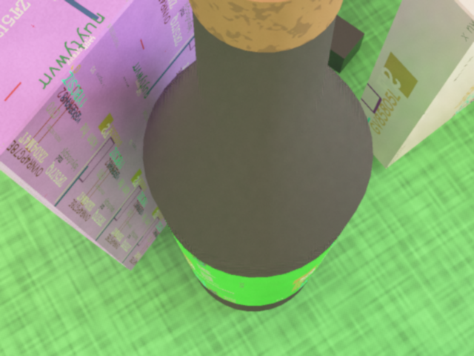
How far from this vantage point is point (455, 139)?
1.357 feet

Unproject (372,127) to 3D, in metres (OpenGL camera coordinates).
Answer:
(0.079, 0.029, -0.384)

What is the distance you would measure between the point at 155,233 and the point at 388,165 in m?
0.147

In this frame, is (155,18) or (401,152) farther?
(401,152)

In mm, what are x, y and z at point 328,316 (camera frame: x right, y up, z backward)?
(53, -80, -385)

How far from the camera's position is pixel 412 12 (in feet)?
0.894

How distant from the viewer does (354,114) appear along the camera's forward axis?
19.8 cm

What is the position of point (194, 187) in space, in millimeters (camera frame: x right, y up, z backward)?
(-12, -3, -189)

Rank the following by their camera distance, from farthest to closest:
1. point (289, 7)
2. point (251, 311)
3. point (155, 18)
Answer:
point (251, 311) → point (155, 18) → point (289, 7)

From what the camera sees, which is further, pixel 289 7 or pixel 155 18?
pixel 155 18

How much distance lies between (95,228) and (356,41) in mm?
210

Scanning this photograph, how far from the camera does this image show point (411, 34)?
0.933 feet

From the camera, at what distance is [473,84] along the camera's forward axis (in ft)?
1.165

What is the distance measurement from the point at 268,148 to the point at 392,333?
9.84 inches

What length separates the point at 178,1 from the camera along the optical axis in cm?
22.4

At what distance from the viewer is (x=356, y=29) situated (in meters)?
0.412

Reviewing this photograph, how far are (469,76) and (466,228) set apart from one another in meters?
0.114

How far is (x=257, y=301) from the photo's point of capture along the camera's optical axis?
0.327 m

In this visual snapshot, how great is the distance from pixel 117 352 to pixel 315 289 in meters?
0.120

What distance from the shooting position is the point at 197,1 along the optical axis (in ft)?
0.376

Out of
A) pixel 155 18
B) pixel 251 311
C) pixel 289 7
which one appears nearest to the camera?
pixel 289 7

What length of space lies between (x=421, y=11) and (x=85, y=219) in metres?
0.161
